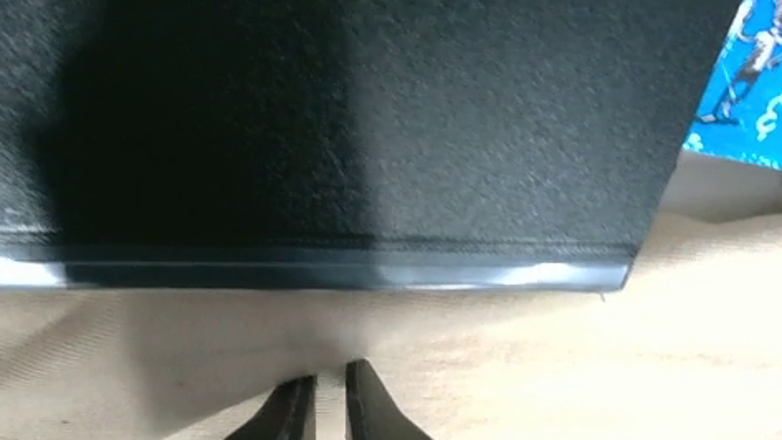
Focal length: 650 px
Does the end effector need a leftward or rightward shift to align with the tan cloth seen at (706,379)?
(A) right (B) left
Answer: A
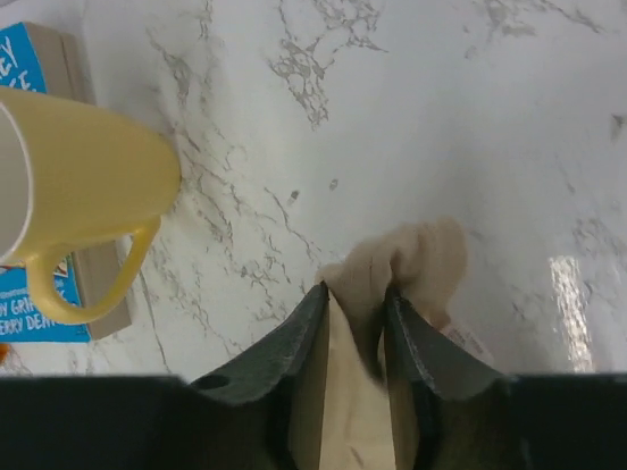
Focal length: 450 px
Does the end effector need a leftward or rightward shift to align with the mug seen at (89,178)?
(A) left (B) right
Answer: A
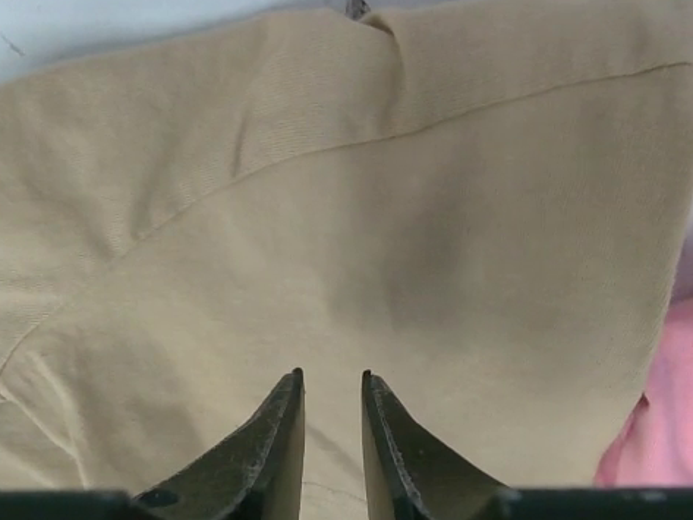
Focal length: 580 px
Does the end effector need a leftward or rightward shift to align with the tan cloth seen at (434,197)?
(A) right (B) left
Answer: A
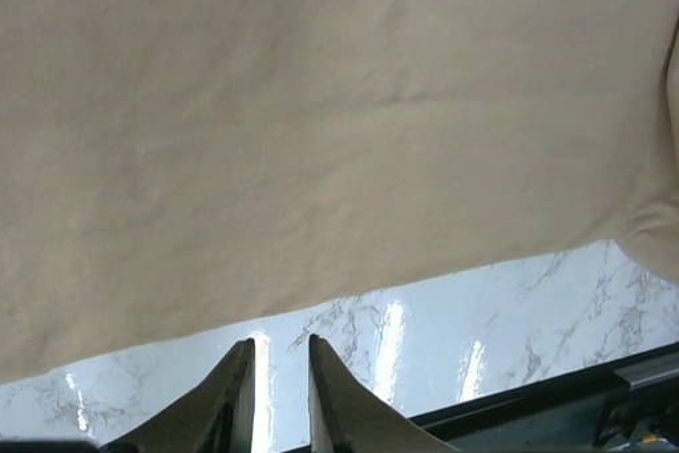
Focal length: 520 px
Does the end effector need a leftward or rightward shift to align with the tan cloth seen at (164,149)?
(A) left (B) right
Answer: A
